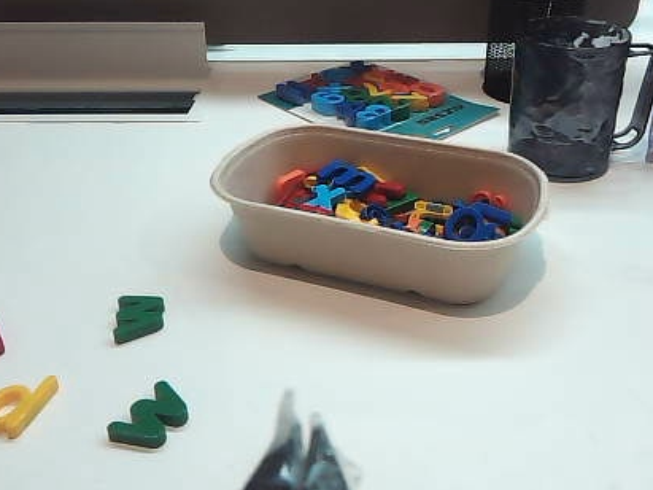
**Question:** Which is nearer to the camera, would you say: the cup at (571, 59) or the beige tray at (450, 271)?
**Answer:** The beige tray.

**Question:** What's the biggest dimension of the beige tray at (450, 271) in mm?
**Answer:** Roughly 173 mm.

